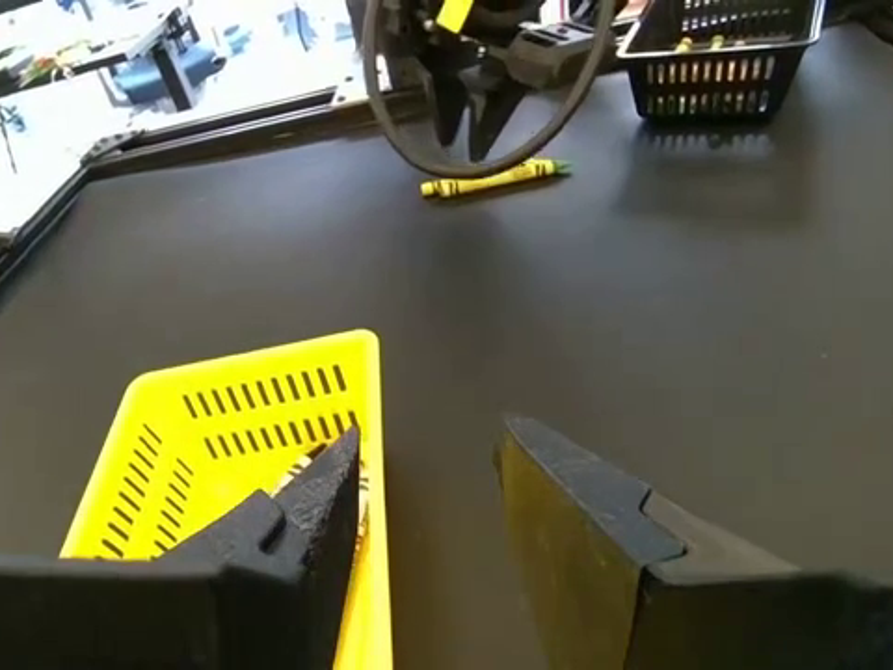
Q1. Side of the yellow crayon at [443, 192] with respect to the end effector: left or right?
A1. Right

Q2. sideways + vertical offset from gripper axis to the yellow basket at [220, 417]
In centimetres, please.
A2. Left 7.4 centimetres, down 7.1 centimetres

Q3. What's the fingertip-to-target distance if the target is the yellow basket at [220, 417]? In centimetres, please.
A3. 18.0 centimetres

